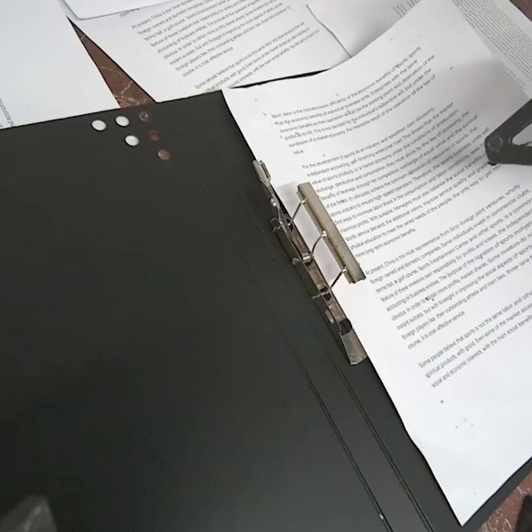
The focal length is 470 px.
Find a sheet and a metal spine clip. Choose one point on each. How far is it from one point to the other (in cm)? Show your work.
Sheet: pixel (516, 306), depth ≈ 34.4 cm
Metal spine clip: pixel (283, 218), depth ≈ 29.7 cm
Offset across the image ≈ 17.9 cm
Depth offset = 34.4 - 29.7 = 4.7 cm
Distance = √(offset across the image² + depth offset²) = √(17.9² + 4.7²) = 18.5 cm
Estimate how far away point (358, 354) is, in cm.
27.8
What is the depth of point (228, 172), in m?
0.309
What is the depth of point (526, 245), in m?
0.378
